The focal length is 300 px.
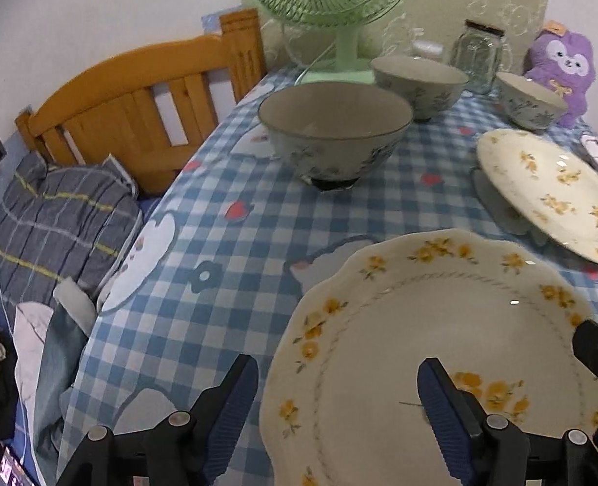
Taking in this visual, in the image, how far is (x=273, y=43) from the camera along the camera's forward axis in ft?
1.718

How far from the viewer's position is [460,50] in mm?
391

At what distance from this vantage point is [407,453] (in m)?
0.117

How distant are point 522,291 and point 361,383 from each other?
123 millimetres

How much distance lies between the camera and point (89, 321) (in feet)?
1.516

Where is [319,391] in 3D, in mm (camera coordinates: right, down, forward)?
(9, 74, 138)

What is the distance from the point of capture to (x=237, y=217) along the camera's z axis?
254mm

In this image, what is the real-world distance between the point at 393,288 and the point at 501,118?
0.391 m

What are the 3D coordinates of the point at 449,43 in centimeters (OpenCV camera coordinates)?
(27.2, -40.4, 43.7)

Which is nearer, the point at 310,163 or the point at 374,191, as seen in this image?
the point at 310,163

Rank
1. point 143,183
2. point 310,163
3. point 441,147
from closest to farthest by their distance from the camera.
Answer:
1. point 310,163
2. point 441,147
3. point 143,183

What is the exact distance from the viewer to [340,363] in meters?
0.148

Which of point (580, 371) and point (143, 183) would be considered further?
point (143, 183)

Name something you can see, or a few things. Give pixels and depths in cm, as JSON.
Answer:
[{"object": "round yellow-flowered plate", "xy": [557, 195], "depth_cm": 23.3}]

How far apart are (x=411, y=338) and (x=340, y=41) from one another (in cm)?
45.6

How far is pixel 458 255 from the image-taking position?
171 millimetres

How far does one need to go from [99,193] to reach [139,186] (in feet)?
0.606

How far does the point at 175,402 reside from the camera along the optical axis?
0.157 metres
